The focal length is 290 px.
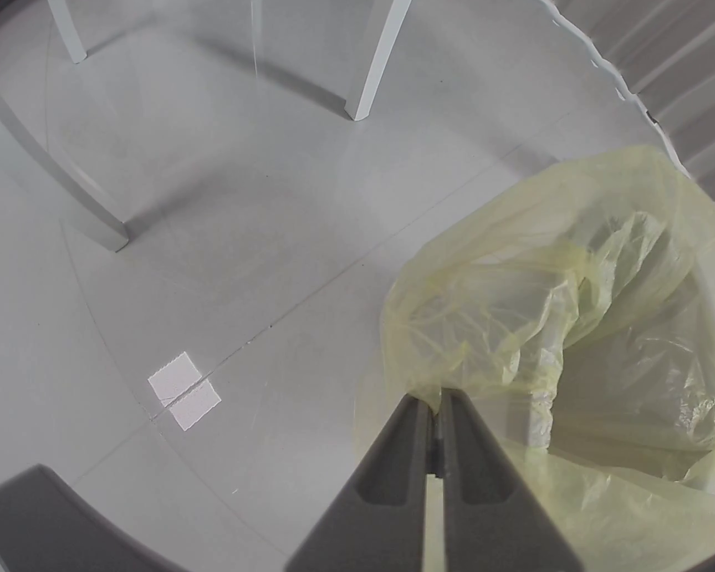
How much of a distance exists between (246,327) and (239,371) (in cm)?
4.4

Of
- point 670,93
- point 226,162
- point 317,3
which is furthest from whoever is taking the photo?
point 670,93

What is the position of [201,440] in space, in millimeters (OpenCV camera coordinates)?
(-159, 155, 263)

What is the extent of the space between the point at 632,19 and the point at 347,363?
1358mm

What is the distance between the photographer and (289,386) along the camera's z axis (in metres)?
0.292

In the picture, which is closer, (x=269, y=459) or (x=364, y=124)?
(x=269, y=459)

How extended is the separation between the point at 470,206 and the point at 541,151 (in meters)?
0.240

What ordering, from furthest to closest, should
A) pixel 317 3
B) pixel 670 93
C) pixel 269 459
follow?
pixel 670 93, pixel 317 3, pixel 269 459

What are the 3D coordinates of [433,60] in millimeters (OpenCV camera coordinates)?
(123, -420, 420)

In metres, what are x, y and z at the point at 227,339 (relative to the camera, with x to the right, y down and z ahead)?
(-0.132, 0.056, 0.290)

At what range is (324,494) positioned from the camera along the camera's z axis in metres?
0.273

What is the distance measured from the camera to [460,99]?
1.351ft

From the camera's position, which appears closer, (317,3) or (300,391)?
(300,391)

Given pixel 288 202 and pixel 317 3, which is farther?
pixel 317 3

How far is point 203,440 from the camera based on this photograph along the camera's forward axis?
0.866ft

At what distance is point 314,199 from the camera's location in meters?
0.333

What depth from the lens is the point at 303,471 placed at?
0.274 metres

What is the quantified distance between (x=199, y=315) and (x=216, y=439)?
0.122 meters

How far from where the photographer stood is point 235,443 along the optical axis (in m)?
0.269

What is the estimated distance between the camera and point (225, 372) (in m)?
0.282

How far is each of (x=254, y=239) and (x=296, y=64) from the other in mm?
286

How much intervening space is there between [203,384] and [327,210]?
0.229m

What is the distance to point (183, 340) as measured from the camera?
0.281 metres
